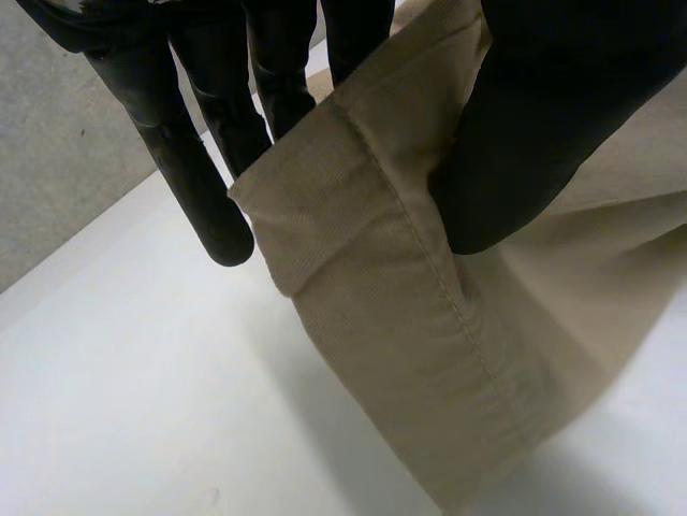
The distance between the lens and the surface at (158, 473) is 8.5 in.
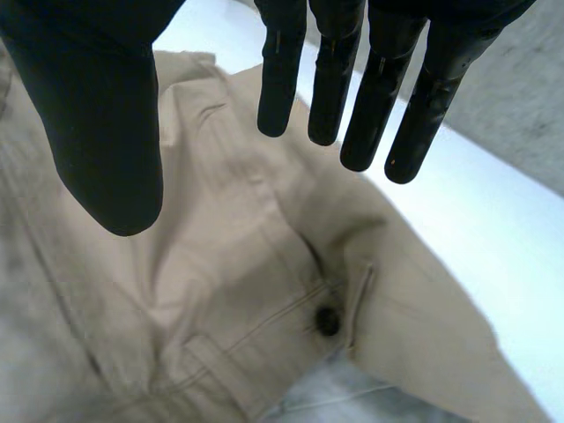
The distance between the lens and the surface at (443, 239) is 14.7 in.
